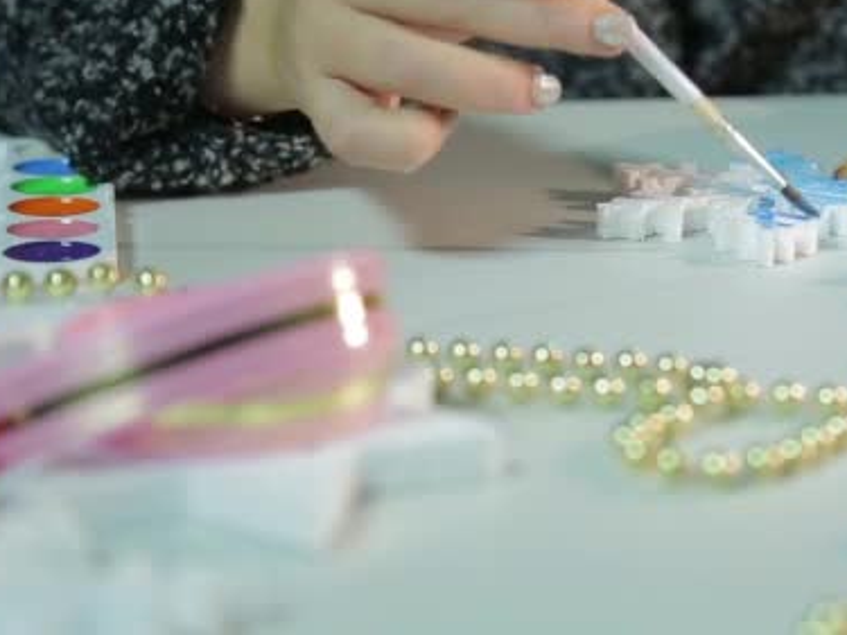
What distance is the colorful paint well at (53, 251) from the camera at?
around 836 millimetres

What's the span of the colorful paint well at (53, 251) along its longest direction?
around 27 millimetres

